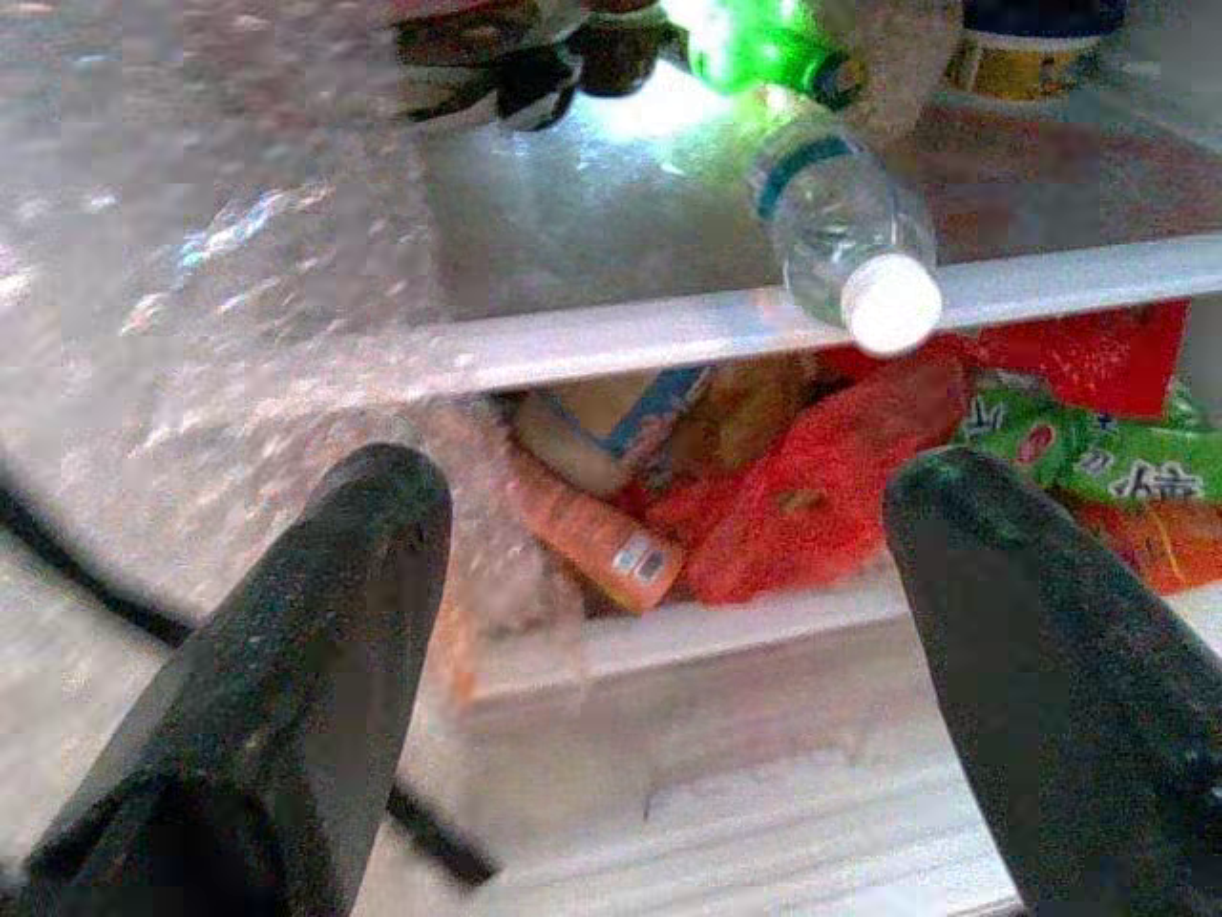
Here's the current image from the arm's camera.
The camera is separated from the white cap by 24 cm.
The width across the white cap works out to 3 cm.
